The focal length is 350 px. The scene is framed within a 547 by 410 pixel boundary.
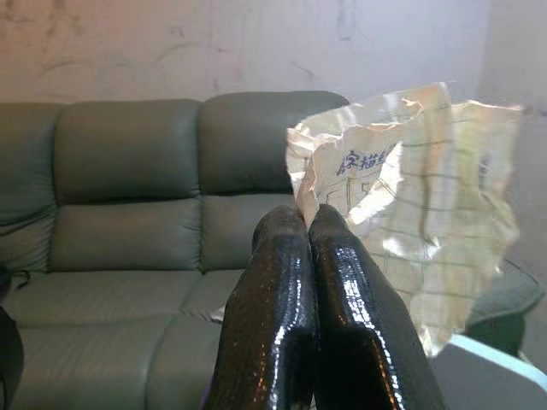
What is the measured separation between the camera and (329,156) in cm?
11.9

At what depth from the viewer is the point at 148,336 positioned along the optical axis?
2.660 feet

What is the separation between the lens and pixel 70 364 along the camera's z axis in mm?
747

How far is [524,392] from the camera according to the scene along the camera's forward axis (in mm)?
412

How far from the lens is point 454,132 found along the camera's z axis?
148mm

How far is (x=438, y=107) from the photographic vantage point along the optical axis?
0.468ft

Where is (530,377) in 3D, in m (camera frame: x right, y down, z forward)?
(0.304, 0.210, 0.408)

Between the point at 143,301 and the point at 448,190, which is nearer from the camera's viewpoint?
the point at 448,190

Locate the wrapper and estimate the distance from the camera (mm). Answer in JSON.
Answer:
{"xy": [411, 196], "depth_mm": 148}

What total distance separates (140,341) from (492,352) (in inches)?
27.62

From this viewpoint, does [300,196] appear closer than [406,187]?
Yes

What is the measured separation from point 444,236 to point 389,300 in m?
0.108

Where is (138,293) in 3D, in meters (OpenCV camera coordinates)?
(-0.378, 0.261, 0.966)

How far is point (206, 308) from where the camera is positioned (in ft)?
2.951

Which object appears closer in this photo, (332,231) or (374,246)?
(332,231)

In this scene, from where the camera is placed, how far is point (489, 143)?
15.2cm

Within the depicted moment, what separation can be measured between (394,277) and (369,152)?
0.057m
